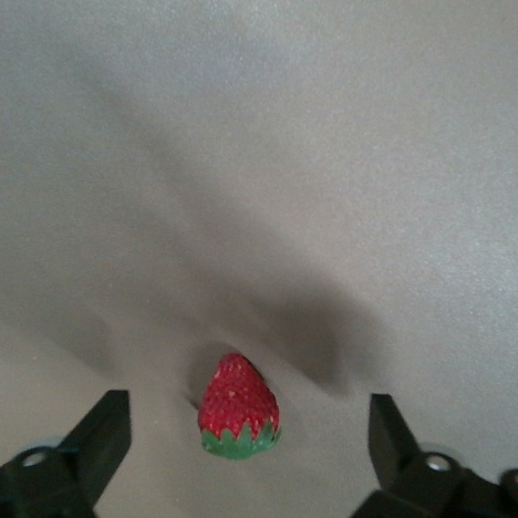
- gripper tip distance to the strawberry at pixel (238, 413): 2.0 cm
